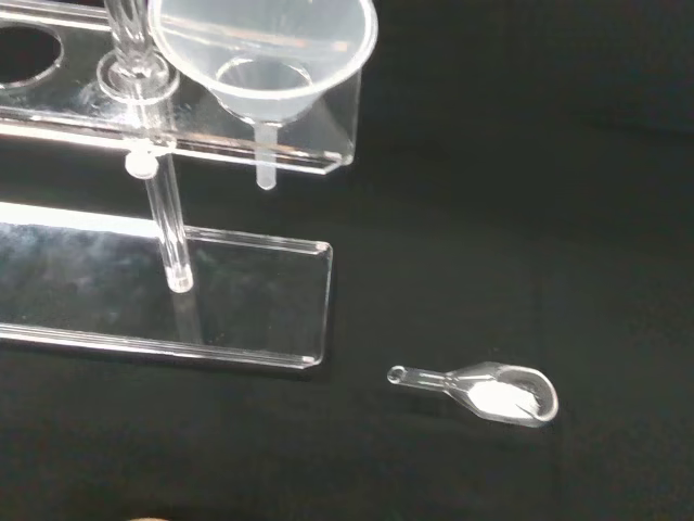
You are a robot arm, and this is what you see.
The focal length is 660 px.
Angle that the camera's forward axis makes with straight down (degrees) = 34
